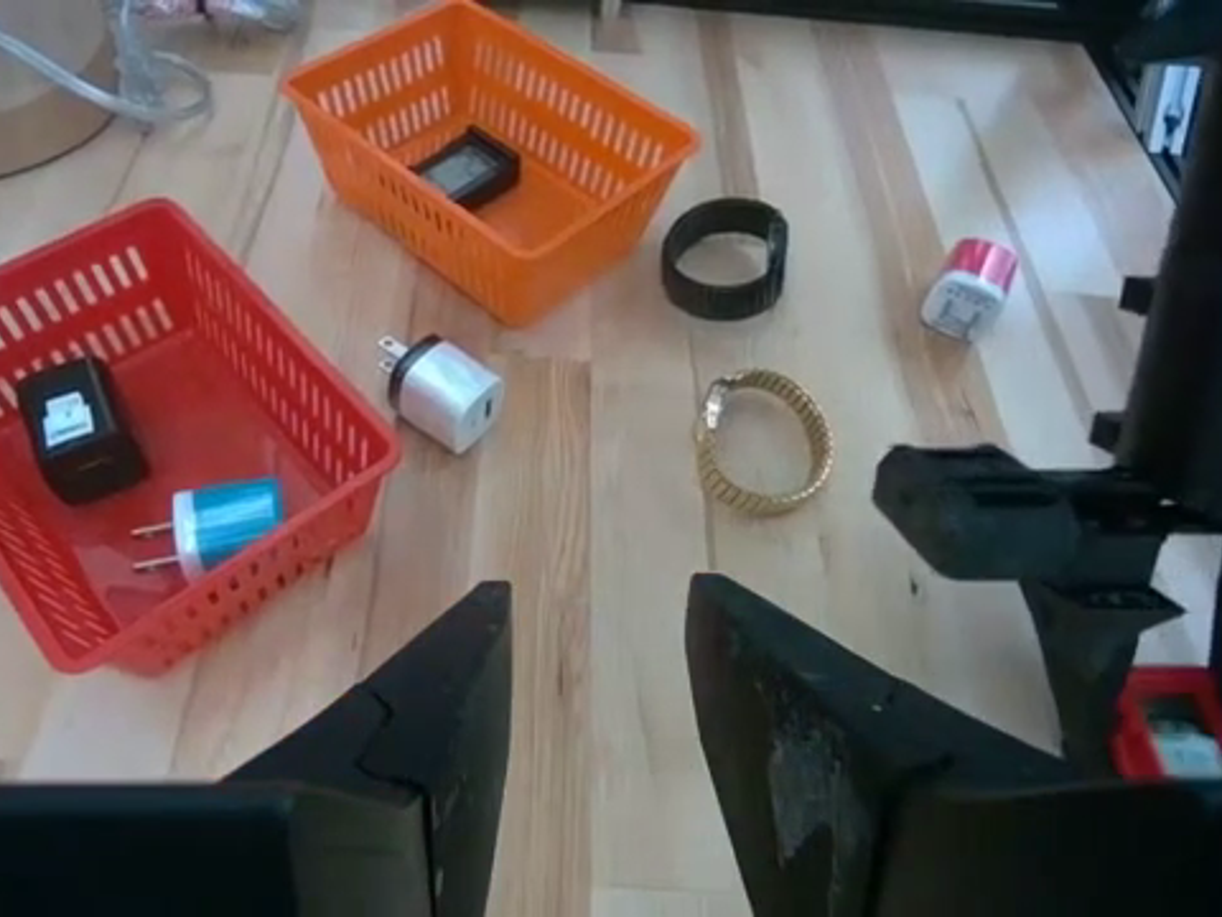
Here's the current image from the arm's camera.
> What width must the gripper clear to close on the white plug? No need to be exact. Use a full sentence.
The white plug is approximately 32 mm in width.
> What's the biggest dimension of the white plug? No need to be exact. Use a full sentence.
The length of the white plug is about 54 mm.
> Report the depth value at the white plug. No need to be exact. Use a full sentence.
The depth of the white plug is 303 mm.
